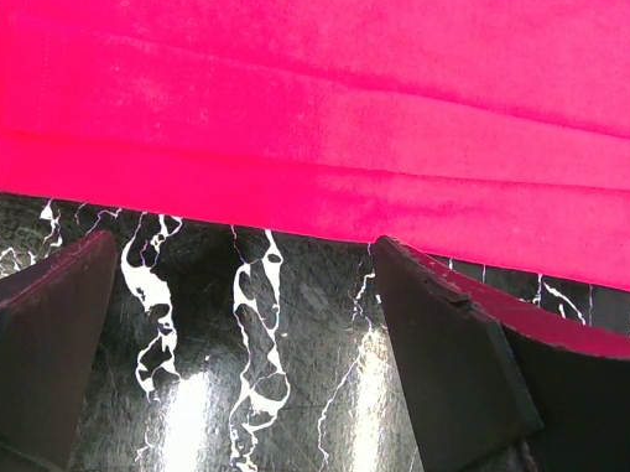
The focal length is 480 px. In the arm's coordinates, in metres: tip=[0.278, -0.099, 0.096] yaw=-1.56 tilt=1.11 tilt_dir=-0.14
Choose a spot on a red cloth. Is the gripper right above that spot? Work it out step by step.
Red cloth: at (363, 66)
Spot straight below the gripper: (192, 268)
Error right in the image ≈ 0.094 m
Error up in the image ≈ 0.118 m
Image right, in the arm's axes = (cos(yaw), sin(yaw)) = (cos(-1.56), sin(-1.56)) = (0.011, -1.000)
Image up, in the arm's axes = (-sin(yaw), cos(yaw)) = (1.000, 0.011)
Move = error right × image right + error up × image up = 0.094 × (0.011, -1.000) + 0.118 × (1.000, 0.011) = (0.119, -0.093) m
New position = tip + move = (0.278, -0.099) + (0.119, -0.093) = (0.397, -0.192) m
Length of the move = √(0.119² + (-0.093)²) = 0.151 m
Lined up (within 0.02 m)? 0.151 ≥ 0.02, so no
